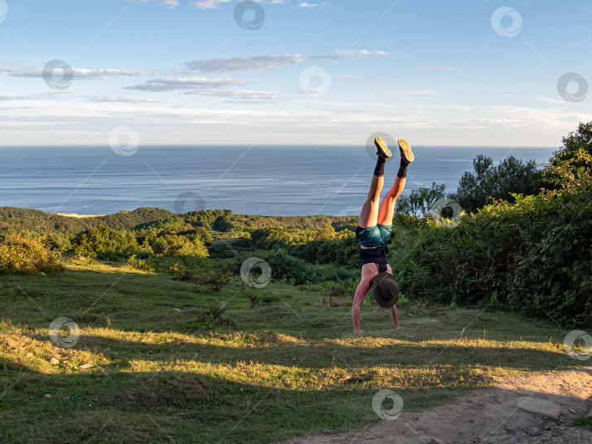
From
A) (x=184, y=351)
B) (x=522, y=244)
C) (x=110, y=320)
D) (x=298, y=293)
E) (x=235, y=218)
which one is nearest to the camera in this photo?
(x=184, y=351)

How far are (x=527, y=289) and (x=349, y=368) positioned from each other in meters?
7.59

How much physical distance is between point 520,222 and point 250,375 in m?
10.1

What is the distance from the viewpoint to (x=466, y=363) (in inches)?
297

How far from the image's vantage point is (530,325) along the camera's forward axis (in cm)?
1114

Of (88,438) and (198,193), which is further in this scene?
(198,193)

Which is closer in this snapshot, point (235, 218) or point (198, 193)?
point (235, 218)

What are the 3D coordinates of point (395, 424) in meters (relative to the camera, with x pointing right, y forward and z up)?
(1.15, 5.10, -2.35)

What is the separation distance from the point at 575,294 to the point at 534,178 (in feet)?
71.6

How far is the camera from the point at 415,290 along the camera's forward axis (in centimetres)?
1550

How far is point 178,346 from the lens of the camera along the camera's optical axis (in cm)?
864

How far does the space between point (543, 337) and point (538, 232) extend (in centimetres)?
377

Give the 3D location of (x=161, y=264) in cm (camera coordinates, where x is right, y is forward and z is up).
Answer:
(-618, 2039, -195)

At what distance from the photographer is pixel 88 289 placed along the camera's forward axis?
13.4 meters

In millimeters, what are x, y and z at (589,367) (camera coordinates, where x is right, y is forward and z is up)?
(4924, 7309, -2431)

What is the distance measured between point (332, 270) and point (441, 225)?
8610mm

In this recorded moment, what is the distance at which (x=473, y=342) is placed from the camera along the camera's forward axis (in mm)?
8907

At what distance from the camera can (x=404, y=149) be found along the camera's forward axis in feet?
23.0

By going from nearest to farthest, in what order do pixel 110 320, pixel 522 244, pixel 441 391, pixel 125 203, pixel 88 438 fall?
pixel 88 438 → pixel 441 391 → pixel 110 320 → pixel 522 244 → pixel 125 203

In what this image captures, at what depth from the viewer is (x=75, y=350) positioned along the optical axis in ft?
25.4

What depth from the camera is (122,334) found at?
9.31 meters

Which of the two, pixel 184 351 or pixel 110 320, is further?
pixel 110 320

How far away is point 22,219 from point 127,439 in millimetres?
39960
